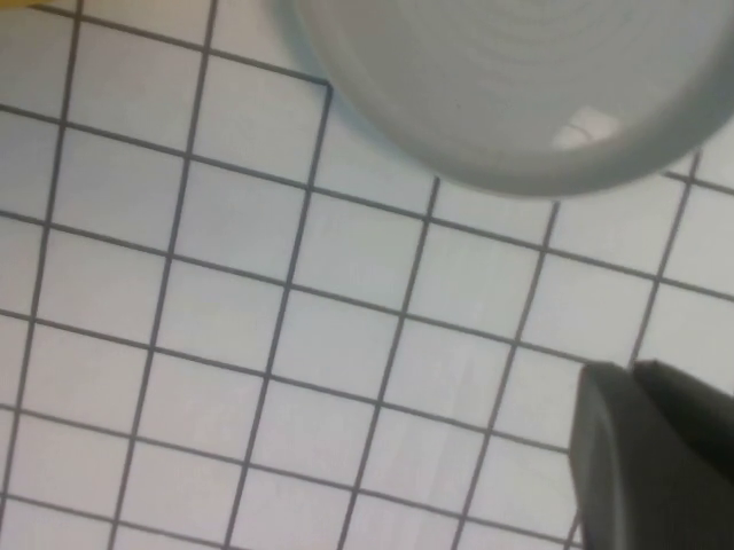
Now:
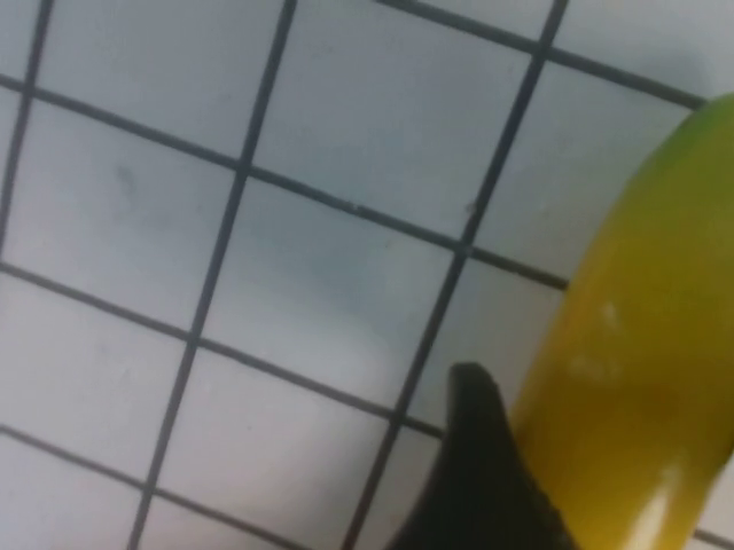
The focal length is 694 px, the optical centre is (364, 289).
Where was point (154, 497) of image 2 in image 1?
out of view
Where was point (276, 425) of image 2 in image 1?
out of view
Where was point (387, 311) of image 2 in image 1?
out of view
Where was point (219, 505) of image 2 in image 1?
out of view
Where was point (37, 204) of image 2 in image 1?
out of view
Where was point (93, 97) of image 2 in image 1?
out of view
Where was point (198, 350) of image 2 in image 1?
out of view
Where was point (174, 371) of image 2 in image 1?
out of view
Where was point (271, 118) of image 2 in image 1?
out of view
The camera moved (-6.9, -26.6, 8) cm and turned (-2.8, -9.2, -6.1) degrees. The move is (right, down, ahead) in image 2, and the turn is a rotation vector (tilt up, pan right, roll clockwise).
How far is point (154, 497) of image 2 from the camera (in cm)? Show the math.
Same point in image 1: out of view, so can't triangulate
Estimated depth: about 16.6 cm
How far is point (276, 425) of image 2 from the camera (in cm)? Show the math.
Same point in image 1: out of view, so can't triangulate
Estimated depth: about 15.7 cm
